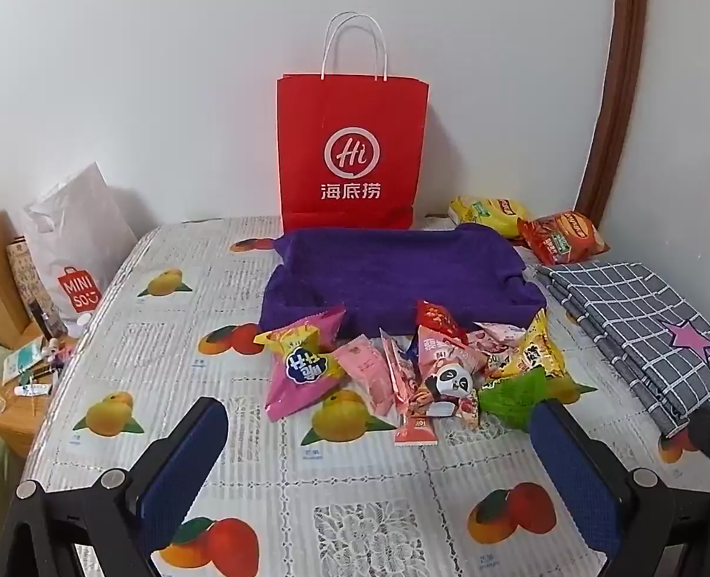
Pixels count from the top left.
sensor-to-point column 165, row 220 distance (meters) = 0.666
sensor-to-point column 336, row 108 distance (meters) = 0.486
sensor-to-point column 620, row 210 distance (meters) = 0.660
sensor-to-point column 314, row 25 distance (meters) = 0.491
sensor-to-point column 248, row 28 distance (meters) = 0.477
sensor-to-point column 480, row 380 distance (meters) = 0.349
